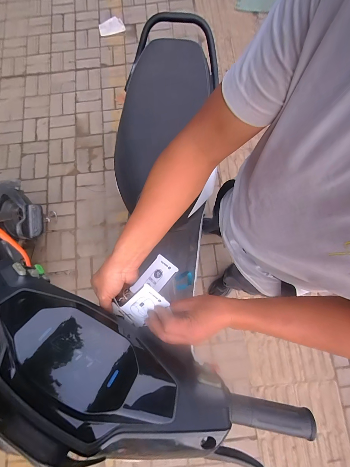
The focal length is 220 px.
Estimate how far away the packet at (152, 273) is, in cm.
39.0
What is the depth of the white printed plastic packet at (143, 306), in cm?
36.6
